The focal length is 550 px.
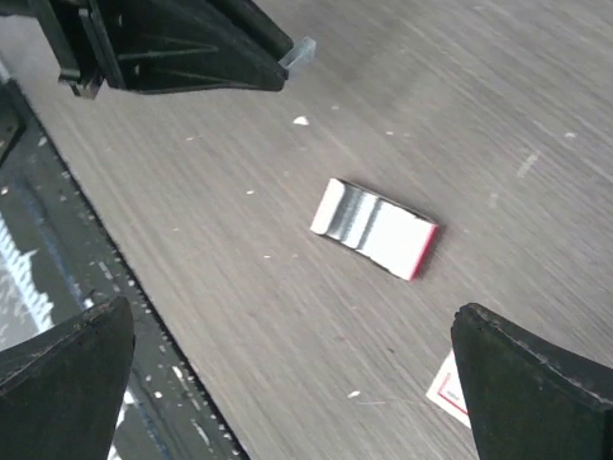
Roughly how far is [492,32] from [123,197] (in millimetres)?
318

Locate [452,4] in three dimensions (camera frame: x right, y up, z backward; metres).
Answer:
(0.086, 0.133, -0.328)

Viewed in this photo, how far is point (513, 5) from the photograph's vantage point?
1.014 ft

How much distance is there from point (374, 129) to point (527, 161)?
3.78 inches

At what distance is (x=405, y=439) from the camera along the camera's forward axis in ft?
1.051

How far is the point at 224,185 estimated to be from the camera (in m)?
0.412

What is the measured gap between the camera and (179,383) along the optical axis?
419mm

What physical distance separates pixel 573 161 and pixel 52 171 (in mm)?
456

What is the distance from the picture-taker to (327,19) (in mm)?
376

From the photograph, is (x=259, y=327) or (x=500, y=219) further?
(x=259, y=327)

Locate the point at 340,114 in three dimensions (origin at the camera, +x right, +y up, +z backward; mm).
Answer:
(22, 75, -363)

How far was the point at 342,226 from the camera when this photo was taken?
0.342m

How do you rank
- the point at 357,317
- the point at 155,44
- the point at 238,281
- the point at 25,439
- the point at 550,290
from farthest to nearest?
the point at 238,281 > the point at 357,317 > the point at 550,290 > the point at 155,44 > the point at 25,439

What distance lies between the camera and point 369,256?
0.333 m

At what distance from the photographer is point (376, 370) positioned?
33.4 cm

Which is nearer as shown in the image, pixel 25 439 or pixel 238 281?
pixel 25 439

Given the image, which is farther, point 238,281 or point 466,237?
point 238,281

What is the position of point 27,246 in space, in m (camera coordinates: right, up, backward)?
(-0.277, -0.017, -0.538)

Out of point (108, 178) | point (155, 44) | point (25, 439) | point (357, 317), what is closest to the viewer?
point (25, 439)

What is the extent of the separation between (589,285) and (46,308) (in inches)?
18.06

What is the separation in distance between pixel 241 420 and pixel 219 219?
0.147 m

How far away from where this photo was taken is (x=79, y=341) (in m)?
0.113

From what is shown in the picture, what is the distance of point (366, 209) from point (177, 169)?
17.8 cm
